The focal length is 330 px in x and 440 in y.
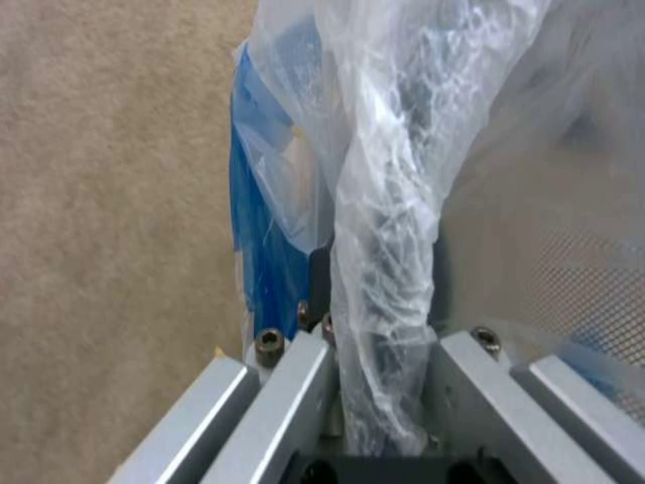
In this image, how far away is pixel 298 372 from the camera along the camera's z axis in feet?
0.267

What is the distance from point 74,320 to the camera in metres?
0.354

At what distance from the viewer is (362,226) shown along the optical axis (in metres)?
0.086

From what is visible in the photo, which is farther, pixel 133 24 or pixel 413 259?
pixel 133 24

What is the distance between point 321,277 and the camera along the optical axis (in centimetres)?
12.7

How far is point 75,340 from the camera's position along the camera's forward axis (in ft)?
1.149

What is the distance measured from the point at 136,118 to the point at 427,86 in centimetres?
40.7

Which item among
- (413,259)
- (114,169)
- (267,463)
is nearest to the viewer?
(267,463)

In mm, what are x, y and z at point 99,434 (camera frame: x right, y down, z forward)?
(-229, 148, 338)

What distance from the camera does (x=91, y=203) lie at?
1.230 ft

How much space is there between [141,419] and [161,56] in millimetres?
323

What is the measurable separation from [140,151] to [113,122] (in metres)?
0.038

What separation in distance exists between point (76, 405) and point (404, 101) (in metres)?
0.405

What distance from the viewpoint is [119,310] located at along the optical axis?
0.366m

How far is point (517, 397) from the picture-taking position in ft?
0.236

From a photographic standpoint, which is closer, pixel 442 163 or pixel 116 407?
pixel 442 163

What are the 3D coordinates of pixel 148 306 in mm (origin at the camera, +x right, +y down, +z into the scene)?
(-195, 53, 372)

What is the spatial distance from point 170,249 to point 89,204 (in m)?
0.097

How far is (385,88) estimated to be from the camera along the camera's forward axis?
0.088m

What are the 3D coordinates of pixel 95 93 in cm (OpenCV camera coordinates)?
(-26.7, -13.6, 38.5)

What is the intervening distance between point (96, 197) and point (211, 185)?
12.9cm

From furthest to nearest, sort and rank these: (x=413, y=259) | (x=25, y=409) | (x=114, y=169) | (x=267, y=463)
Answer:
(x=114, y=169) → (x=25, y=409) → (x=413, y=259) → (x=267, y=463)

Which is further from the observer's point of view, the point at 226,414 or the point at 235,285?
the point at 235,285
